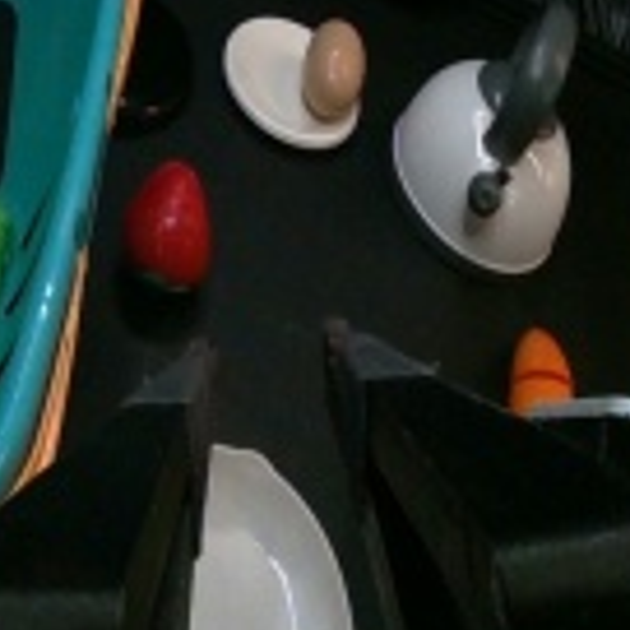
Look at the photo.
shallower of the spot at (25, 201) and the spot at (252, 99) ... the spot at (25, 201)
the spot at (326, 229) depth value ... 47.6 cm
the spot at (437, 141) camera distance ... 49.7 cm
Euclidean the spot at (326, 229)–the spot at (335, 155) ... 5.8 cm
